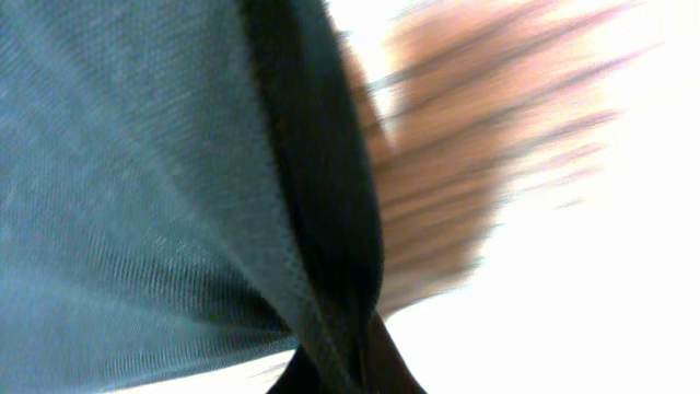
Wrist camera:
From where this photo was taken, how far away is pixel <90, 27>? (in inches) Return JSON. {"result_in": 2.8}
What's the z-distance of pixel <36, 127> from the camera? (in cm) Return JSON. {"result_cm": 8.3}
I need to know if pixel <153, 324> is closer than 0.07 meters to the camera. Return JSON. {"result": false}
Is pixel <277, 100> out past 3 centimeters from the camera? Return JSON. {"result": true}
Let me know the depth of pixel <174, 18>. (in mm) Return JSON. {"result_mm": 70}
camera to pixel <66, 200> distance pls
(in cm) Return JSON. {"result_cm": 9.1}
